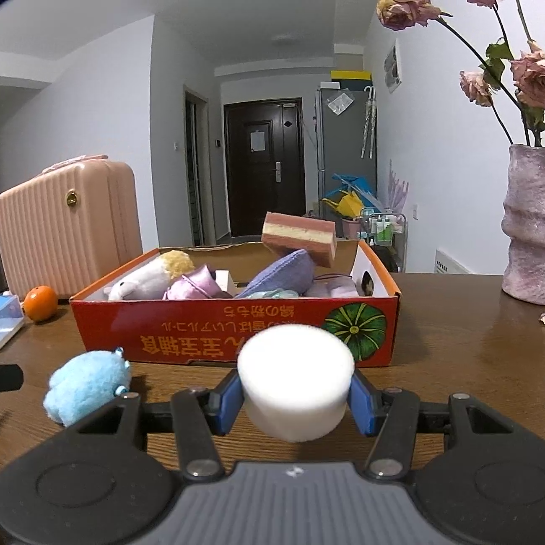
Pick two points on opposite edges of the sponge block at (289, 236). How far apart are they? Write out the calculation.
Physical size ≈ 7.3 cm
Endpoints: (262, 232), (335, 245)
Apparent size = √((335 − 262)² + (245 − 232)²) = 74 px
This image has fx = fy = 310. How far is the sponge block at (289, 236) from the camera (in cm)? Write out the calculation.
Depth = focal length × physical size / apparent size = 310 × 7.3 / 74 = 30.6 cm
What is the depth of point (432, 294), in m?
0.429
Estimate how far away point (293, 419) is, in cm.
11.6
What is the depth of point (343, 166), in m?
2.674
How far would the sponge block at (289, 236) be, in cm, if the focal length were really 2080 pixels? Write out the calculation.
Depth = focal length × physical size / apparent size = 2080 × 7.3 / 74 = 205.2 cm
